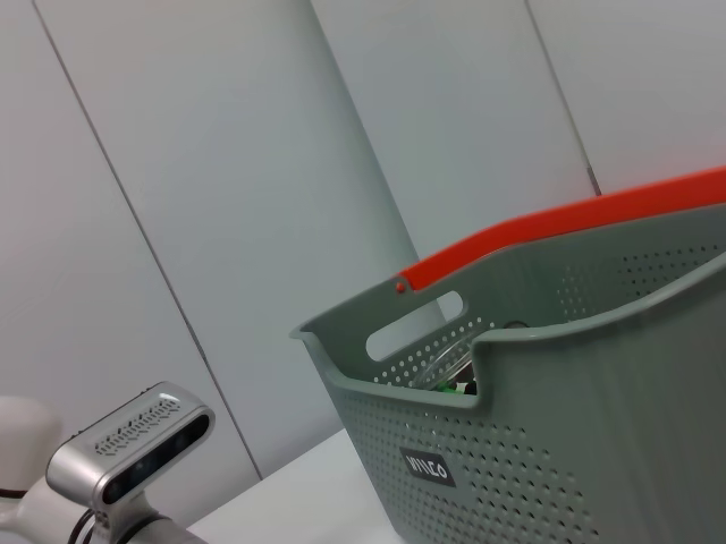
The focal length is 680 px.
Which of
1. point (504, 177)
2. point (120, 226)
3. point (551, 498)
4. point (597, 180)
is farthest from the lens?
point (120, 226)

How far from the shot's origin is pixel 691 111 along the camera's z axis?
478mm

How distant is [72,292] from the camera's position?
0.799 meters

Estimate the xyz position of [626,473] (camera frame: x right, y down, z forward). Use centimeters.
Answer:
(10.8, 8.4, 29.2)

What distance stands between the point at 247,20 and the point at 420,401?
69.5 centimetres

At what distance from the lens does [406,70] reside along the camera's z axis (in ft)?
2.561

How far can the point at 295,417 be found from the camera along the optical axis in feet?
2.993

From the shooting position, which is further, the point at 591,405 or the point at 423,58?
the point at 423,58

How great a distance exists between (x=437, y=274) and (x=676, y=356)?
384mm

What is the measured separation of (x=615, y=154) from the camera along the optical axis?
1.827 feet

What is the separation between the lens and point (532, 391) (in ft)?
1.000

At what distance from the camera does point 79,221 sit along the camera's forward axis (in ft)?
2.647

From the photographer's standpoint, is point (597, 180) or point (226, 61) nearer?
point (597, 180)

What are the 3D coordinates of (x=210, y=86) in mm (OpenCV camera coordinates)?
(-205, -241, 886)

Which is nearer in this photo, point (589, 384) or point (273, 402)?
point (589, 384)

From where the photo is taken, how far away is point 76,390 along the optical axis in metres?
0.794

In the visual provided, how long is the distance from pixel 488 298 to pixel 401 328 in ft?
1.085

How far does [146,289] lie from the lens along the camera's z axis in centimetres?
83.7

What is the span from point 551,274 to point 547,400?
0.352 meters

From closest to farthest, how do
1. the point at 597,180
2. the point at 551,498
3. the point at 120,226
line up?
the point at 551,498, the point at 597,180, the point at 120,226

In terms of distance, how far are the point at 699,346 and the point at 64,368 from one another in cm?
70.7

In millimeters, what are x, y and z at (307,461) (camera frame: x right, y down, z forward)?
(-75, 228, 835)

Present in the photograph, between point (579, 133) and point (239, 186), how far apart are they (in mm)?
466
